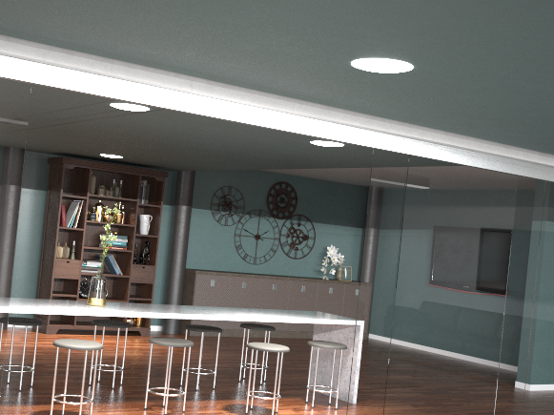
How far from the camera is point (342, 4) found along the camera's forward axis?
2601mm

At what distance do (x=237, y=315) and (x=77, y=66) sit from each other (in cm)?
314

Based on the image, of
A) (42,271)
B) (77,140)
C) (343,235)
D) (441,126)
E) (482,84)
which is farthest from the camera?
(343,235)

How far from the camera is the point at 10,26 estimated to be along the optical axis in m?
3.30

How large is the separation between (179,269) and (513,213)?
225 inches

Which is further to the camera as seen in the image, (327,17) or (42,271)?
(42,271)

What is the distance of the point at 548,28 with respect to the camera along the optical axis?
2.66 m

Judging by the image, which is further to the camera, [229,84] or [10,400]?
[10,400]

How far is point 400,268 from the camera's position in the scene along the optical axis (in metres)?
5.01

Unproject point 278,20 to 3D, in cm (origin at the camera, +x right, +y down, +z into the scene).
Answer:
(0, -63, 286)

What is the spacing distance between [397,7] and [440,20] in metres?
0.18

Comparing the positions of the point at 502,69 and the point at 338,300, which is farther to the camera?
the point at 338,300

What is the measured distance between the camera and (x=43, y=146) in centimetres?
879

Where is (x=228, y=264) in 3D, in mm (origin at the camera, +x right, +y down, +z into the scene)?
(-651, 764, 11252)

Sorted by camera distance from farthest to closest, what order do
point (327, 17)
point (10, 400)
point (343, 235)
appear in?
point (343, 235), point (10, 400), point (327, 17)

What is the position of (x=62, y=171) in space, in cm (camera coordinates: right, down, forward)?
(-239, -40, 935)

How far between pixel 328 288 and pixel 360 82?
8.14 metres

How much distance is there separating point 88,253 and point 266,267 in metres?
2.67

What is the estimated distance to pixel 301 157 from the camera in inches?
291

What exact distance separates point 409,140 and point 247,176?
21.3 feet

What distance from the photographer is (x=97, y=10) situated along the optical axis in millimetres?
2929

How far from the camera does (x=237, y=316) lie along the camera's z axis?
6378 mm

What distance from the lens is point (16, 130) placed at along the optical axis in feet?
12.0
